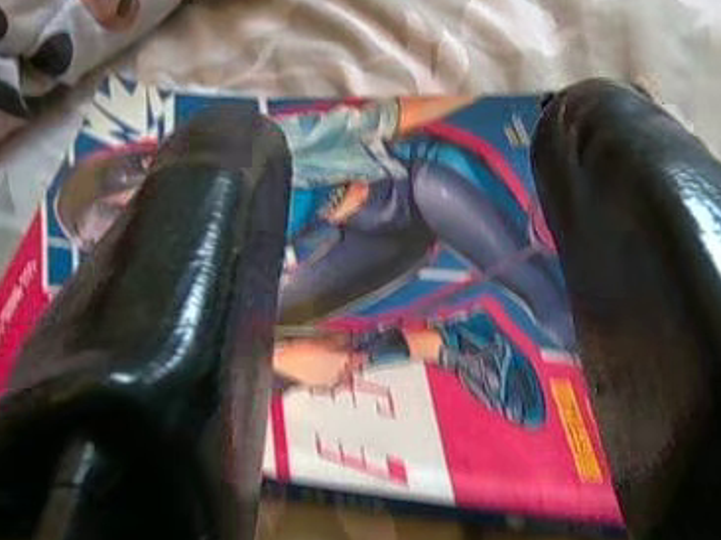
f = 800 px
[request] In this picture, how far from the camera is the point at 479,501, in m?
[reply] Roughly 0.194 m.
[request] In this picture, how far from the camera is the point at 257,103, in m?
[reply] Roughly 0.299 m.
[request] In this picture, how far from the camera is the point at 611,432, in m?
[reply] Roughly 0.085 m.
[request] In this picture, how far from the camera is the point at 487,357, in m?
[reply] Roughly 0.218 m.
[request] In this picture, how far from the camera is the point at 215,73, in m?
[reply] Roughly 0.327 m.
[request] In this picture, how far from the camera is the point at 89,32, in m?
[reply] Roughly 0.319 m.
